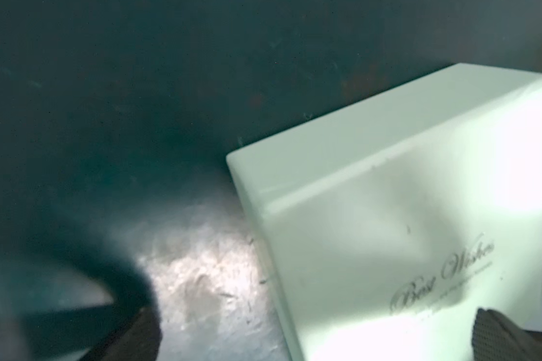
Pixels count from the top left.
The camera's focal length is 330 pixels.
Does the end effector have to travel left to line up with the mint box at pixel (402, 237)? No.
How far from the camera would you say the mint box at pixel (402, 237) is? Roughly 3.2 inches.
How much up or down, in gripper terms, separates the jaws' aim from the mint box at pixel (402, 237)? Up: 1.3 inches.
